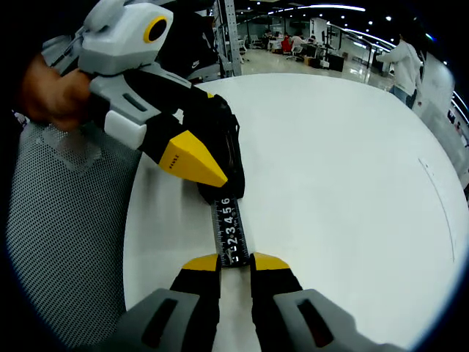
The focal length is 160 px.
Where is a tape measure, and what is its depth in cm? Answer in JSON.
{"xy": [230, 240], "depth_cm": 11.8}
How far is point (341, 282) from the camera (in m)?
0.096
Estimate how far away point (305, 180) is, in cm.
16.7
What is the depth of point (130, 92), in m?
0.083
